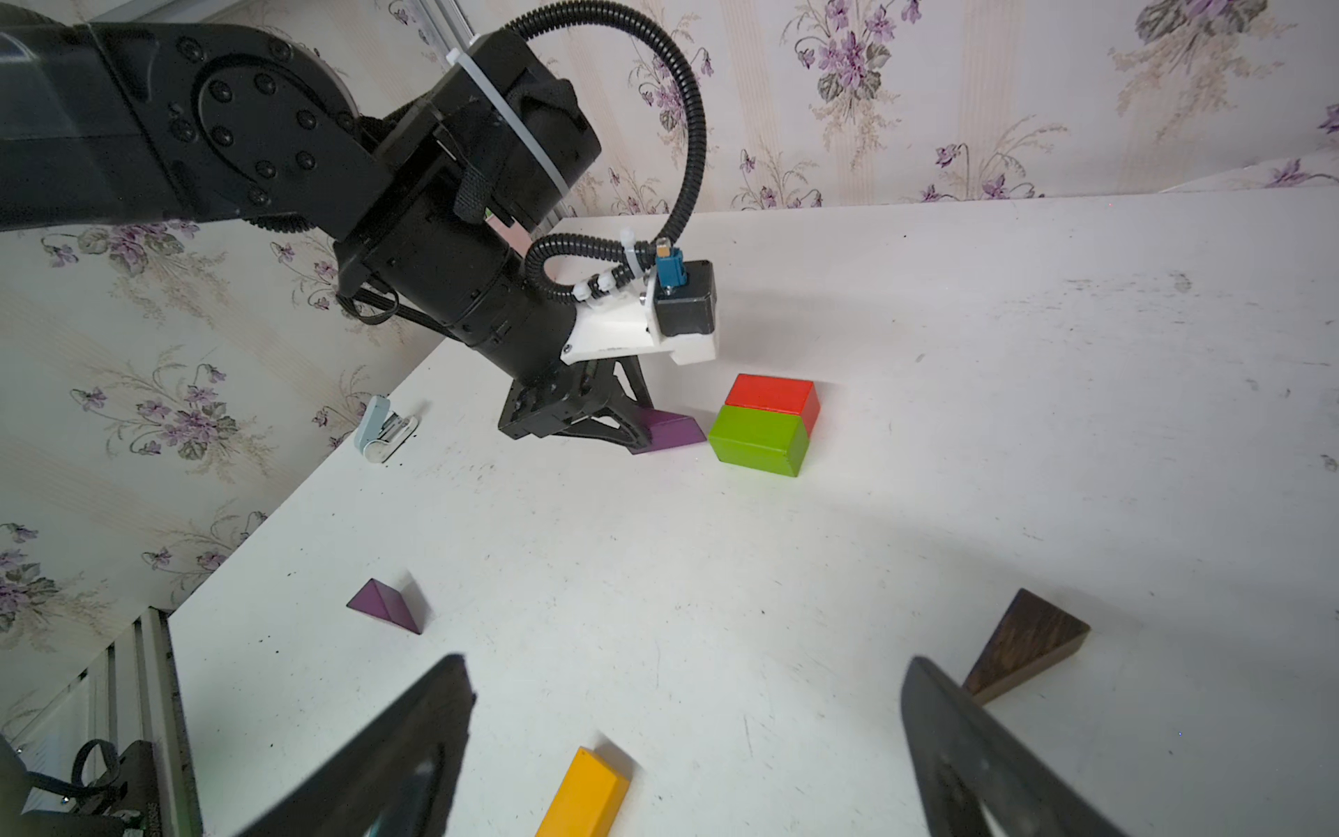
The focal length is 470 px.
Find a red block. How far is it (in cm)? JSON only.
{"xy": [788, 396], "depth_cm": 32.6}
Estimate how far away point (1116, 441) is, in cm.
25.6
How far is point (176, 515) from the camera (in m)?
0.558
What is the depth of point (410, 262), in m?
0.229
